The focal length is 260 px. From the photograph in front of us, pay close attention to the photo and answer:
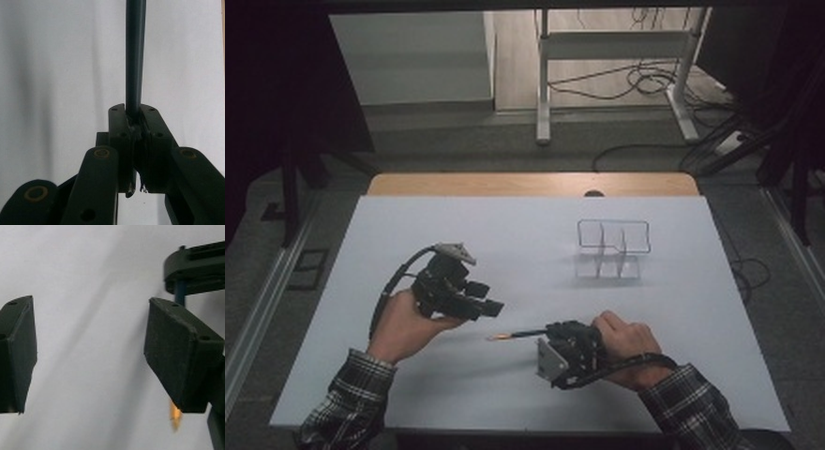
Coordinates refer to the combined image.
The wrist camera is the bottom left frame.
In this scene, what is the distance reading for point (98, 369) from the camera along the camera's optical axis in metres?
0.211

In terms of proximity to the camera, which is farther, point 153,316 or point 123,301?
point 123,301

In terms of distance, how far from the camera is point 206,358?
86mm

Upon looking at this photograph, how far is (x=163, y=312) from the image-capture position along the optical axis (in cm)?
10.5

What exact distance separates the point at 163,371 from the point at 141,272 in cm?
17.3

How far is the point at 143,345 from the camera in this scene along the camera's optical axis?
23.4 cm

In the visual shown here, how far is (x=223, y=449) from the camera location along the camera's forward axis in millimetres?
75

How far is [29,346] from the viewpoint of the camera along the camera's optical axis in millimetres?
102

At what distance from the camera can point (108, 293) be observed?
237 millimetres

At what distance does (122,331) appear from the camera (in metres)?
0.231

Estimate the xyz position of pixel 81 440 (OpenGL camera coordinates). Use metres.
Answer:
(-0.023, -0.076, -0.188)

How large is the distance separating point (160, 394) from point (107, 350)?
0.194 feet

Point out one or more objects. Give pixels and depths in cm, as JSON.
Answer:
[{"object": "pencil", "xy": [181, 296], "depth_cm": 18.5}]

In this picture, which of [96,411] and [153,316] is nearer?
[153,316]

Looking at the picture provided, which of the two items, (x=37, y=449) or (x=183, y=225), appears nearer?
(x=37, y=449)

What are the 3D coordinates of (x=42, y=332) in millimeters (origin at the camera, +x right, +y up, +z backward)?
(-56, 4, -201)

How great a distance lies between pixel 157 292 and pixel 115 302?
0.047m

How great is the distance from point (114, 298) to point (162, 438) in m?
0.125
